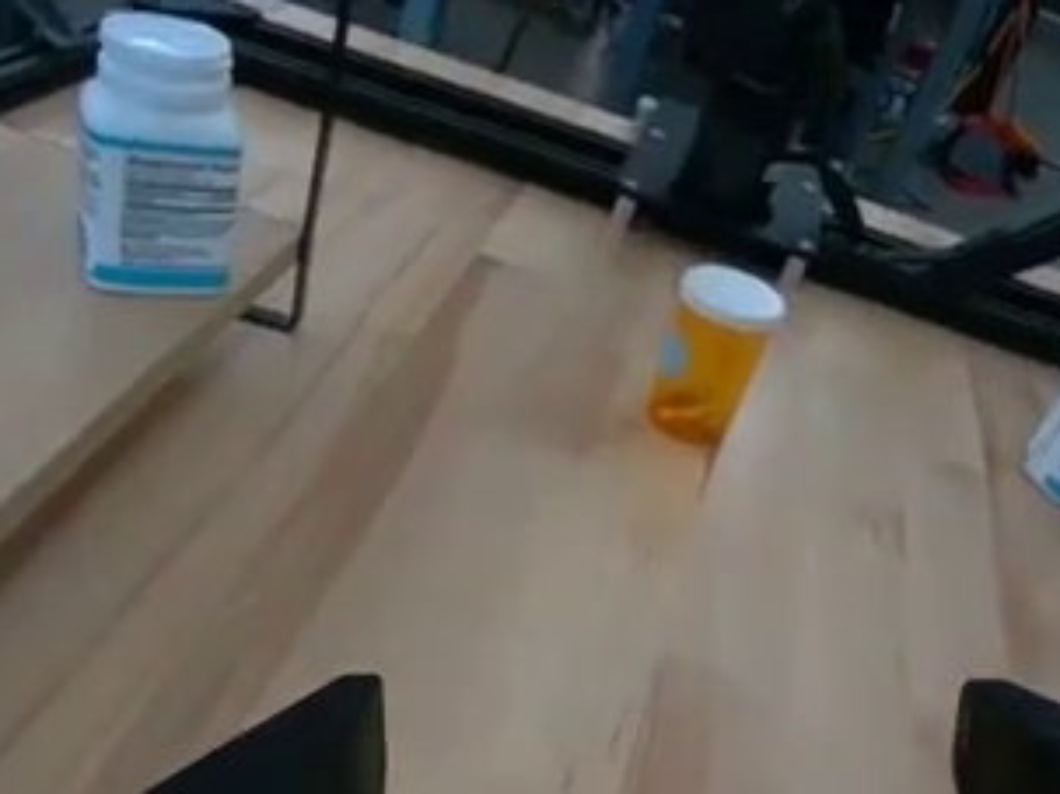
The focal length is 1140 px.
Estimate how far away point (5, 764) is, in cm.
28.9
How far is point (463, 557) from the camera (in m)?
0.402
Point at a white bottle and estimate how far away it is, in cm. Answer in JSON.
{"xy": [166, 145], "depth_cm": 35.9}
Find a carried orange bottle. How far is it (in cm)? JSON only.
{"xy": [732, 309], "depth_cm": 47.6}
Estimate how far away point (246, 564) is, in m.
0.368
